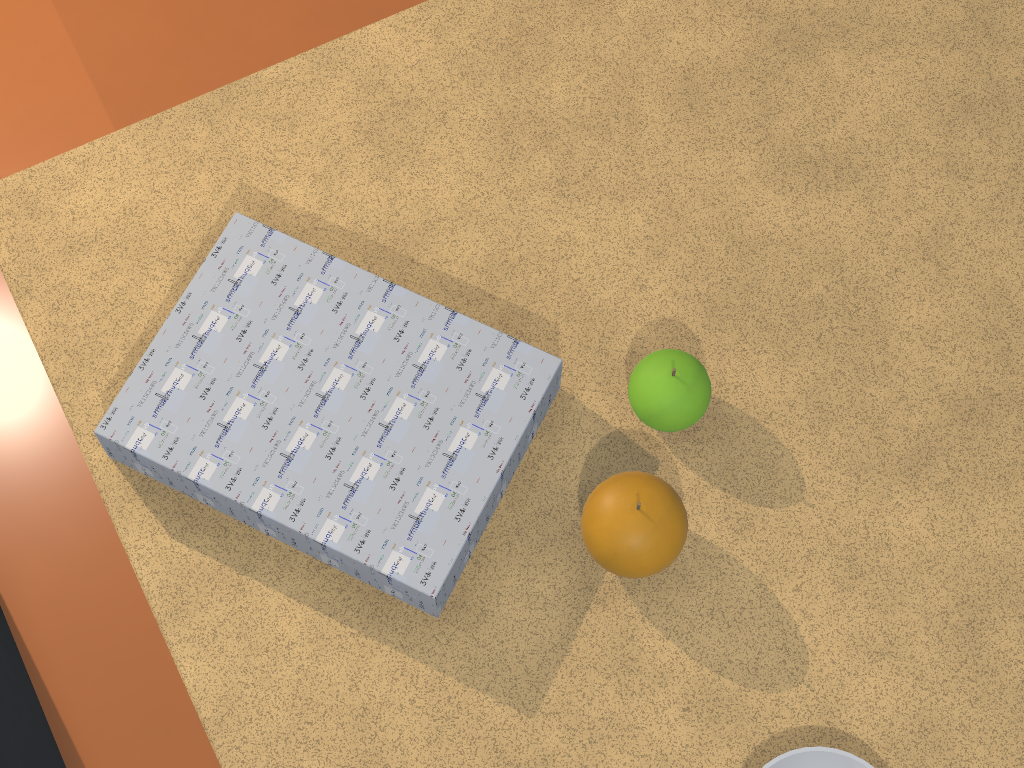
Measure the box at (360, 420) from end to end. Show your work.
Physical size ≈ 29.2 cm
Edge pixels: (164, 324), (504, 490)
Size in the image = √((504 − 164)² + (490 − 324)²) = 378 px
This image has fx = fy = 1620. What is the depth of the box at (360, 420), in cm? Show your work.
Distance = focal length × physical size / size in the image = 1620 × 29.2 / 378 = 125.1 cm
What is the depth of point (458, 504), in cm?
119.6
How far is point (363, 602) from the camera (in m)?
1.22
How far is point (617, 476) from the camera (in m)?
1.20
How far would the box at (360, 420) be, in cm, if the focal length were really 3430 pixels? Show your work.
Distance = focal length × physical size / size in the image = 3430 × 29.2 / 378 = 265.0 cm
